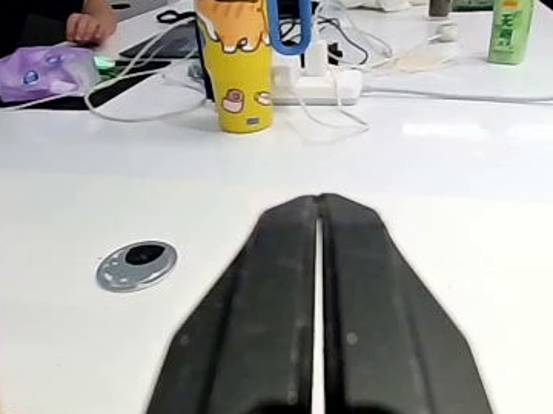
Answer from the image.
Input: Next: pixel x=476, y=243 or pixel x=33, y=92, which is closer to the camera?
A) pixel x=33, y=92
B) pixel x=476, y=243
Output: B)
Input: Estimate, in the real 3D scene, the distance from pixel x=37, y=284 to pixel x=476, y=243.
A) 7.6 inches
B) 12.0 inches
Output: B)
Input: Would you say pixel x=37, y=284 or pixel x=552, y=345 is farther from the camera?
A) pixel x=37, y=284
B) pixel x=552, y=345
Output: A)
